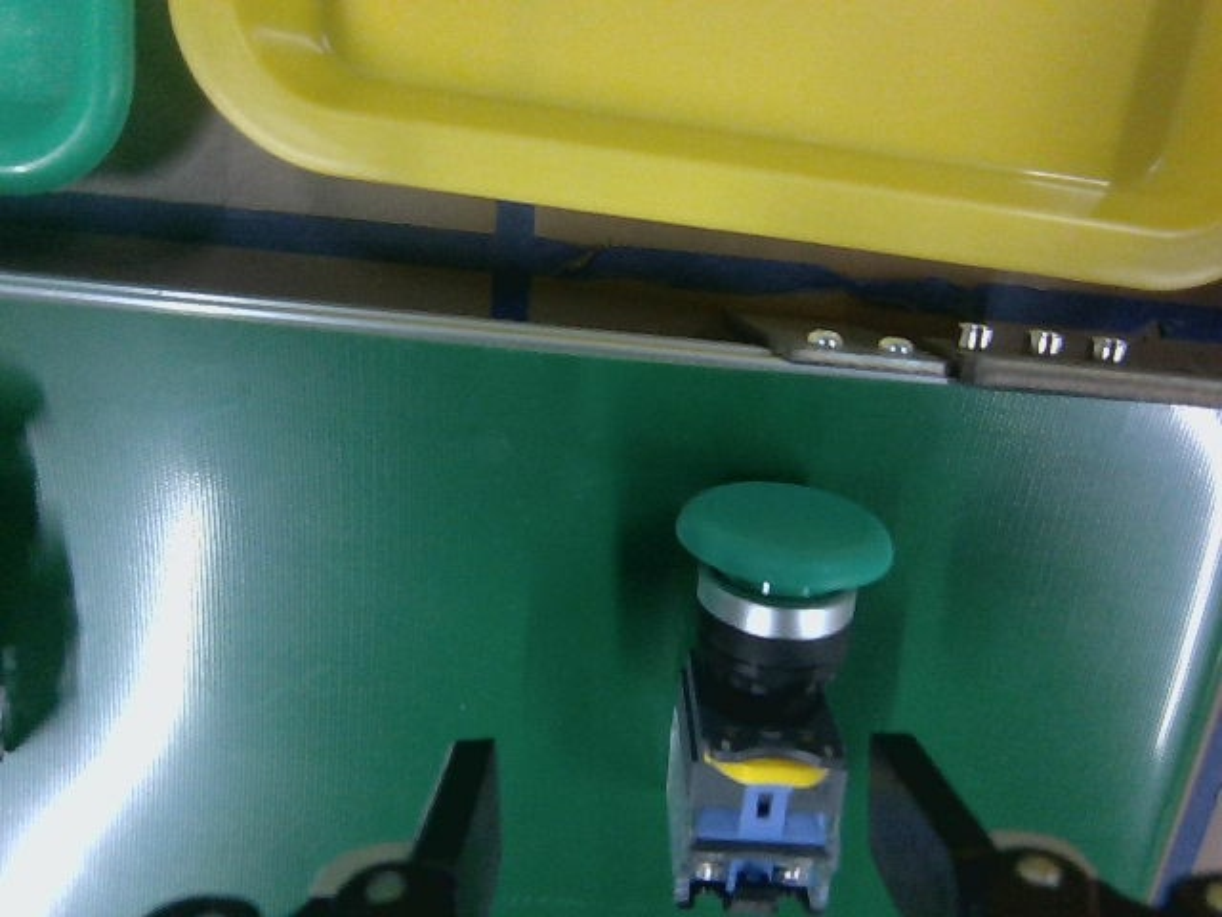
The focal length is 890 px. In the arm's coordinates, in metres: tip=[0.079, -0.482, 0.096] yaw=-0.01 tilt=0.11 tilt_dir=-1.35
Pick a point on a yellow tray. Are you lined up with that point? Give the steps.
Yellow tray: pixel (1020, 134)
Where the gripper would land: (675, 753)
Offset right in the picture: about 0.096 m
Offset up in the picture: about 0.120 m
Picture right, in the arm's axes = (cos(yaw), sin(yaw)) = (cos(-0.01), sin(-0.01)) = (1.000, -0.010)
Picture up, in the arm's axes = (-sin(yaw), cos(yaw)) = (0.010, 1.000)
Move = offset right * picture right + offset up * picture up = 0.096 * (1.000, -0.010) + 0.120 * (0.010, 1.000) = (0.097, 0.119) m
Target = tip + move = (0.079, -0.482) + (0.097, 0.119) = (0.176, -0.363) m
Length of the move = sqrt(0.097^2 + 0.119^2) = 0.154 m
Lined up (within 0.02 m)? 0.154 >= 0.02, so no
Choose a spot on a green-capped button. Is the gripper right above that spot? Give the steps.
Green-capped button: pixel (783, 539)
Where the gripper would land: (675, 753)
Offset right in the picture: about 0.021 m
Offset up in the picture: about 0.039 m
Picture right, in the arm's axes = (cos(yaw), sin(yaw)) = (cos(-0.01), sin(-0.01)) = (1.000, -0.010)
Picture up, in the arm's axes = (-sin(yaw), cos(yaw)) = (0.010, 1.000)
Move = offset right * picture right + offset up * picture up = 0.021 * (1.000, -0.010) + 0.039 * (0.010, 1.000) = (0.021, 0.039) m
Target = tip + move = (0.079, -0.482) + (0.021, 0.039) = (0.100, -0.443) m
Length of the move = sqrt(0.021^2 + 0.039^2) = 0.044 m
Lined up (within 0.02 m)? 0.044 >= 0.02, so no
